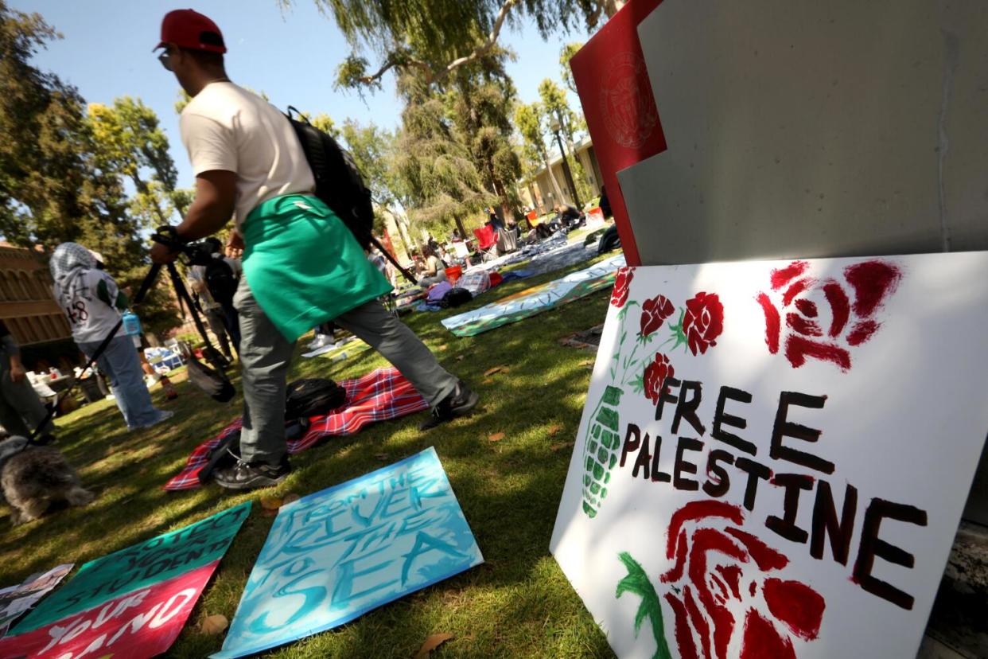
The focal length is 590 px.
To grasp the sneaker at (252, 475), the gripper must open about 0.10 meters.
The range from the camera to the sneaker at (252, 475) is 2.17 meters.
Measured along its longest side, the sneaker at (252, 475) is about 0.28 meters.
